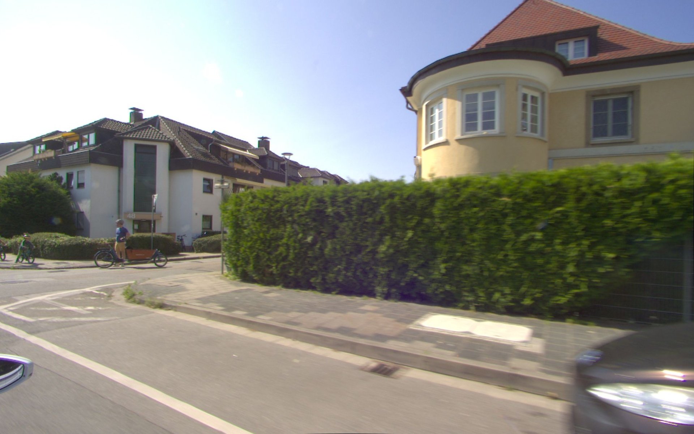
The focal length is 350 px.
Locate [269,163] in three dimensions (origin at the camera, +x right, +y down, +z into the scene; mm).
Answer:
(-8417, -6209, 38324)

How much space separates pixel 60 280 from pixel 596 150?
17507 mm

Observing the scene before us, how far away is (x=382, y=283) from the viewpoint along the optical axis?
746 cm

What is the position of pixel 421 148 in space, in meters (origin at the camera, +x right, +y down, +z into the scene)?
(3.20, -3.12, 15.41)

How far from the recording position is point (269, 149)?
1469 inches

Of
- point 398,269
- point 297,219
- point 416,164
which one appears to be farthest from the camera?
point 416,164

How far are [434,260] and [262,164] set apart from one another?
31.3m

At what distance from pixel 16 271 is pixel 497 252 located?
14.4 metres

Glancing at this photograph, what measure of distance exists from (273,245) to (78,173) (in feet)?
80.8

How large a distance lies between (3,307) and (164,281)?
3.26 metres

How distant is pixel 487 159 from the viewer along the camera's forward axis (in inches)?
479

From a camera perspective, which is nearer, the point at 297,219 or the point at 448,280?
the point at 448,280

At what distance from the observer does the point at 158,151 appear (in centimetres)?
2652

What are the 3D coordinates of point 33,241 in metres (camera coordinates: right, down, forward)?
(-13.08, 0.69, 14.79)

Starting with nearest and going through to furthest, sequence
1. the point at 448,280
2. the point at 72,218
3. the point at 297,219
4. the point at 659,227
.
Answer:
the point at 659,227, the point at 448,280, the point at 297,219, the point at 72,218

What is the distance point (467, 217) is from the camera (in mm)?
6602

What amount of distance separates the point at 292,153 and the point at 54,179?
21132mm

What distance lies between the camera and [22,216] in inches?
829

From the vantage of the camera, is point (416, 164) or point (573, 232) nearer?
point (573, 232)

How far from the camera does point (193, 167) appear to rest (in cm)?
2686

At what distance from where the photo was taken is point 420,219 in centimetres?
707

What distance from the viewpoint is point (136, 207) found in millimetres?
26254
